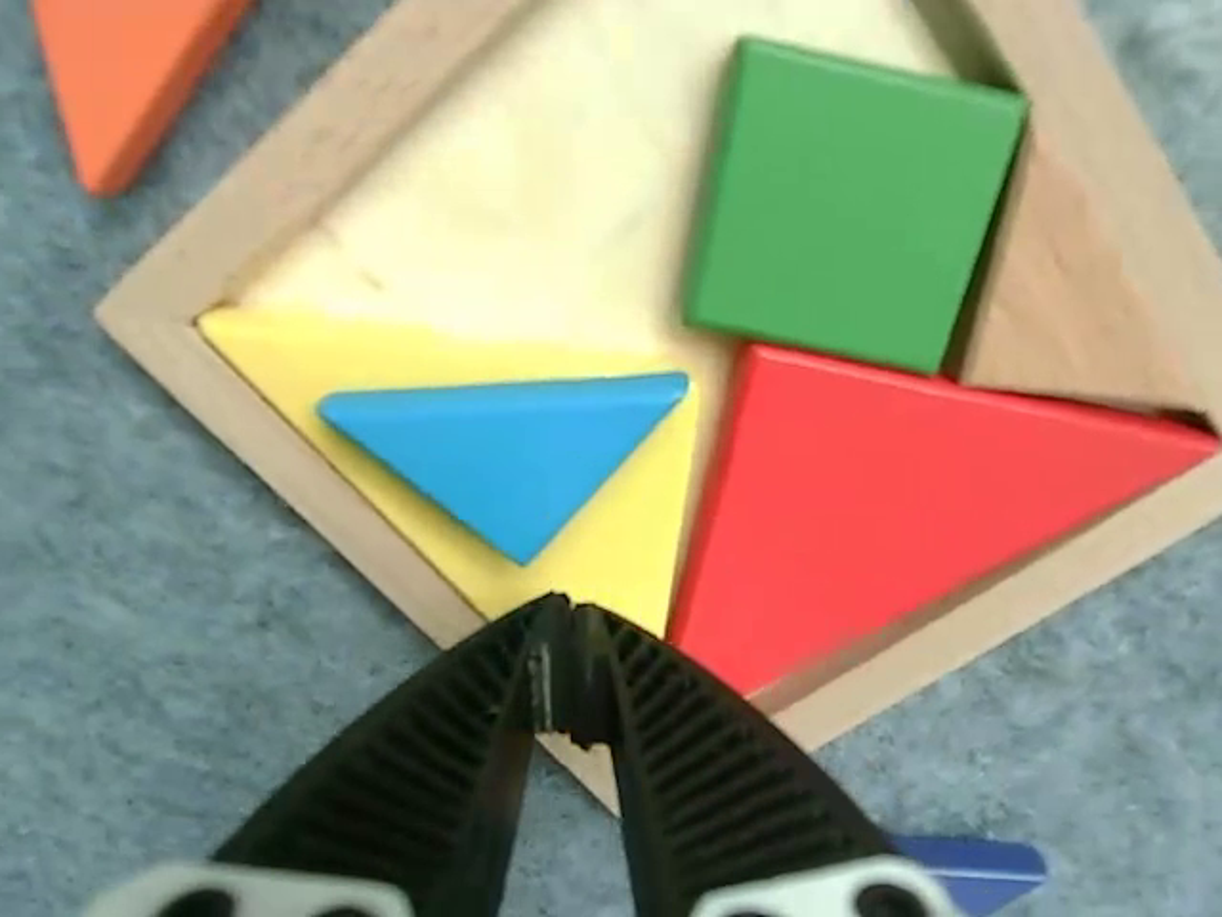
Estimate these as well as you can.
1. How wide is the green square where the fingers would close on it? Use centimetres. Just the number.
4
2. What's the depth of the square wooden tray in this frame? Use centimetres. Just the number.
11
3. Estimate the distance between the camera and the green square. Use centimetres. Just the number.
11
